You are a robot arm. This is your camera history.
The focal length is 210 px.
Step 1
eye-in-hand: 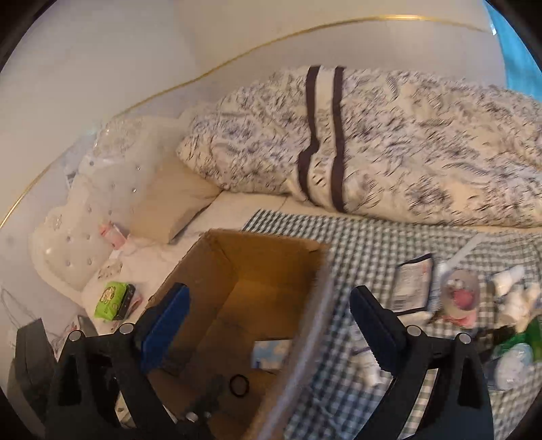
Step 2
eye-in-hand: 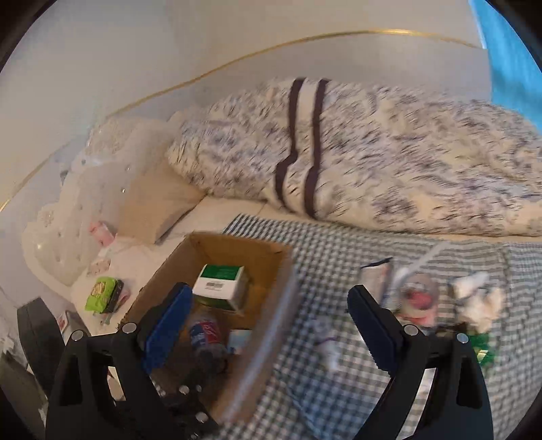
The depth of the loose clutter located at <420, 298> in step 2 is 30.5 cm.
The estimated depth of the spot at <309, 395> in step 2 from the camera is 24.8 cm.
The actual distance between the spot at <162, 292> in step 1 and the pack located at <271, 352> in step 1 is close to 19.6 cm.
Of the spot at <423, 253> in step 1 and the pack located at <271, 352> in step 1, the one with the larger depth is the spot at <423, 253> in step 1.
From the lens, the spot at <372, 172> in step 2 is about 51.2 cm away.
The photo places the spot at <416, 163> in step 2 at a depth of 46.7 cm.
